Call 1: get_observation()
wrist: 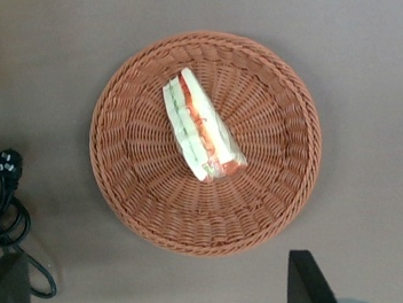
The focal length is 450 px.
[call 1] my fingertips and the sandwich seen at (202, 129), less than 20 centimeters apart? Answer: No.
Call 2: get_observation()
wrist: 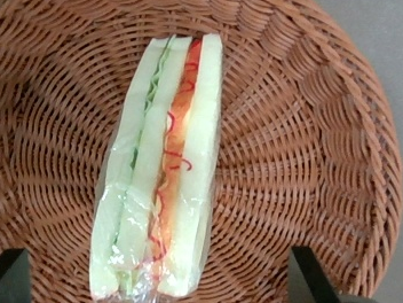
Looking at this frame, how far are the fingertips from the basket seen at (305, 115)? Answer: 15.3 centimeters.
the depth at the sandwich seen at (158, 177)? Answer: 21.1 centimeters.
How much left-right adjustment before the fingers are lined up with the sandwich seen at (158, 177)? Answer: Left 1.5 centimeters.
